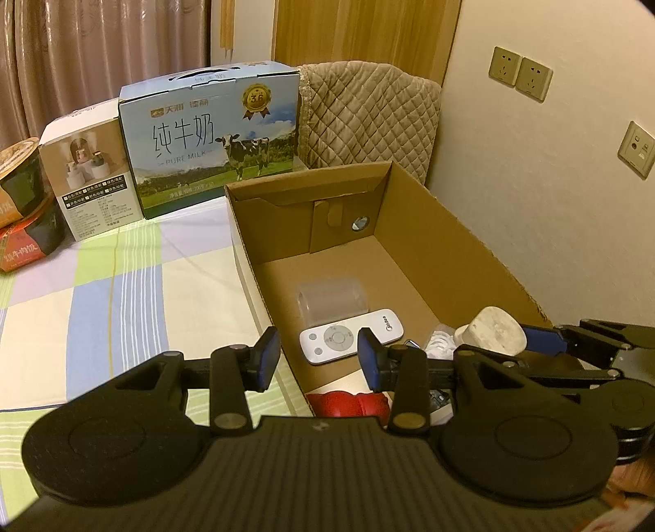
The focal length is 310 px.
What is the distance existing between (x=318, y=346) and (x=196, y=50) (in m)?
1.300

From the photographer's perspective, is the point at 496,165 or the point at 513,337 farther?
the point at 496,165

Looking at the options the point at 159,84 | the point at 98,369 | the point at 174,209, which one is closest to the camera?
the point at 98,369

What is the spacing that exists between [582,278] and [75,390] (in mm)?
934

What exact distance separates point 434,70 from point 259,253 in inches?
27.55

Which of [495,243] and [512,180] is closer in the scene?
[512,180]

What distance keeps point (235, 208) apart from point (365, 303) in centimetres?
17.7

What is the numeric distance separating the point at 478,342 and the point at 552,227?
0.613 meters

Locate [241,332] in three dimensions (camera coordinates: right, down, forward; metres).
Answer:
(-0.087, 0.081, 0.326)

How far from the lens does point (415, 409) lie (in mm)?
64

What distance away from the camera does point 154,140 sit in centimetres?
35.8

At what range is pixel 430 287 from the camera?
14.16 inches

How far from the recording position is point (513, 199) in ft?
2.125

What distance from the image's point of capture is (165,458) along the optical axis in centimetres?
4.4

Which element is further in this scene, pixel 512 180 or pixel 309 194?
pixel 512 180

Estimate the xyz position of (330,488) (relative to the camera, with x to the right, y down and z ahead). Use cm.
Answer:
(0.2, 3.9, 4.2)

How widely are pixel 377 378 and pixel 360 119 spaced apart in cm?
62.8

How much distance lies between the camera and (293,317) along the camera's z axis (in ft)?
1.121

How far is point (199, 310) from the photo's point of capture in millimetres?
337

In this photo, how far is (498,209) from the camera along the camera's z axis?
2.296 feet

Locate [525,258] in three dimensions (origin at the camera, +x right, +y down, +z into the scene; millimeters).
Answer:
(530, -1, 660)

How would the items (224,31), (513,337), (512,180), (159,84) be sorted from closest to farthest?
(513,337) → (159,84) → (512,180) → (224,31)

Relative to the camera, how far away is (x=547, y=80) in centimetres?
44.5
